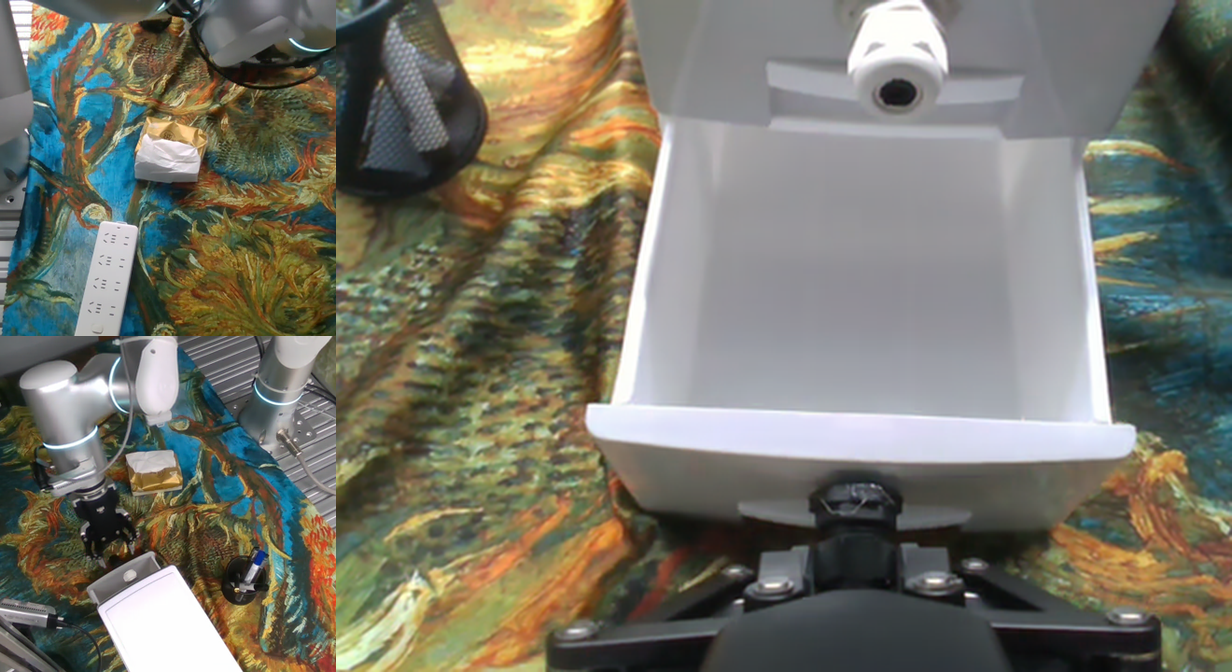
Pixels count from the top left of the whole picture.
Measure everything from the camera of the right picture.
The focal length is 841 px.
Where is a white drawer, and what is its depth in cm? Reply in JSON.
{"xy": [863, 281], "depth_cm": 37.3}
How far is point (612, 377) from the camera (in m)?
0.335
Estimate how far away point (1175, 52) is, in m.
0.451
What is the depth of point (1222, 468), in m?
0.349
